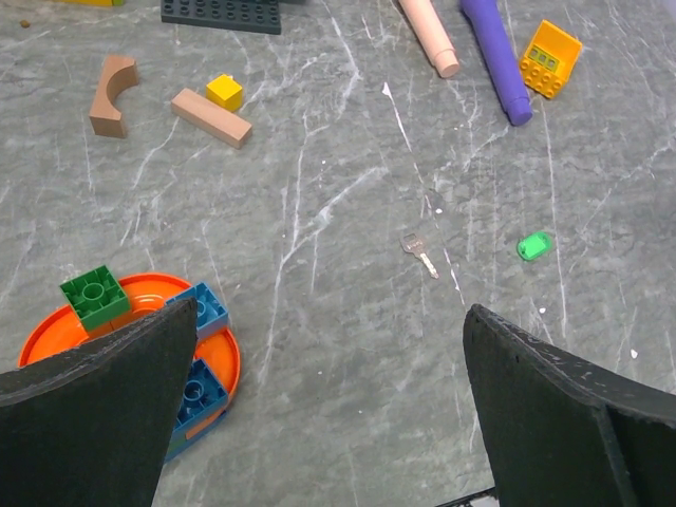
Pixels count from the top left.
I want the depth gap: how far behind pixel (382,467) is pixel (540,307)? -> 9.8 centimetres
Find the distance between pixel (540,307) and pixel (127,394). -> 42.5 centimetres
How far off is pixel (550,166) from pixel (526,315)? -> 20.5 centimetres
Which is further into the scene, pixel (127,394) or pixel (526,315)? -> Pixel (526,315)
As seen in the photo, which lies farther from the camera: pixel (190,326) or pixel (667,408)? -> Pixel (190,326)
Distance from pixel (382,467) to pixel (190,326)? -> 26.3 centimetres
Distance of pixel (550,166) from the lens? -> 53.9 centimetres
